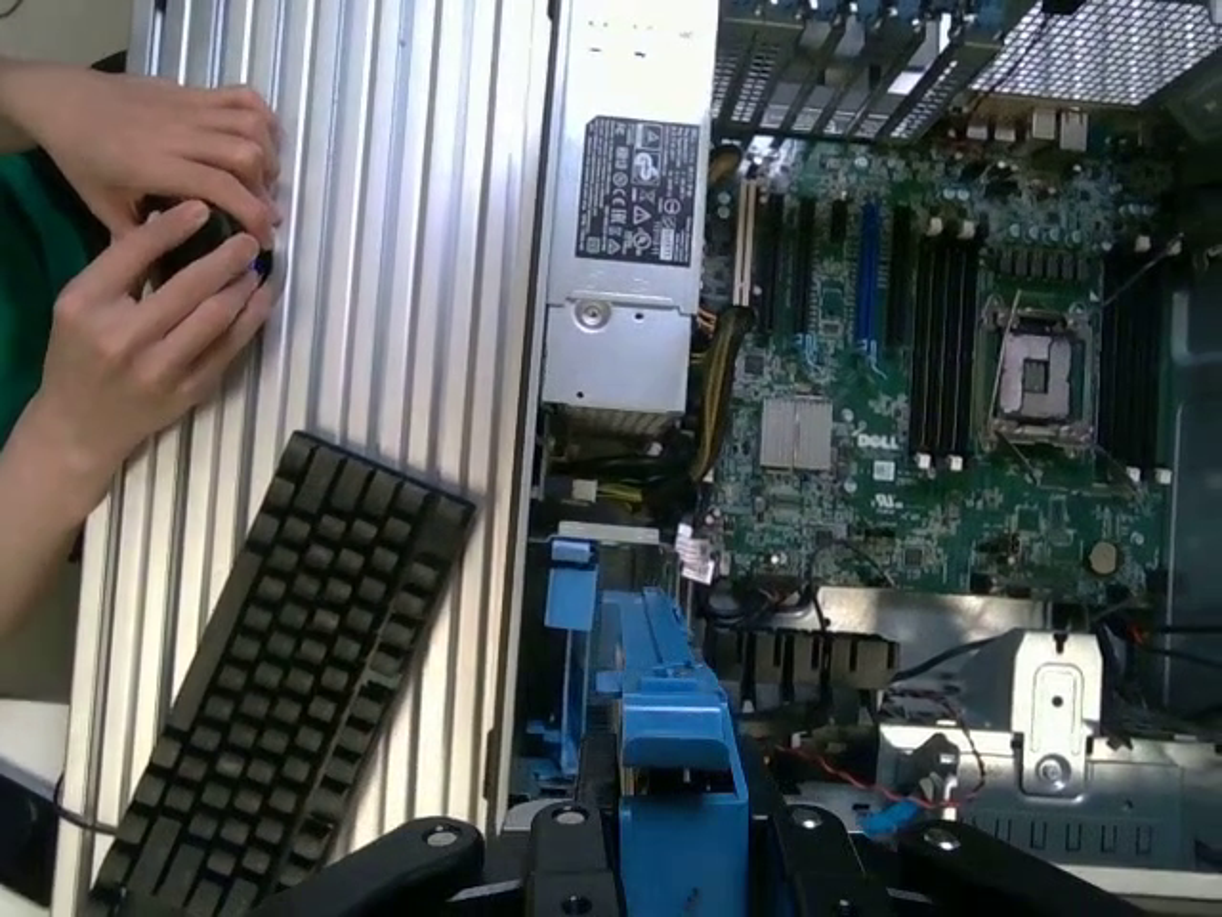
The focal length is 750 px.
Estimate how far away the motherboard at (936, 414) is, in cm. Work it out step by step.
True size ≈ 28.7 cm
Endpoints: (932, 591), (943, 148)
Size in the image = √((943 - 932)² + (591 - 148)²) = 443 px
Distance = focal length × true size / size in the image = 750 × 28.7 / 443 = 48.6 cm
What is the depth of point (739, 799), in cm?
11.7
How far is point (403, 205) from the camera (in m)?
0.489
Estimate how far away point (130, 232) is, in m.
0.418
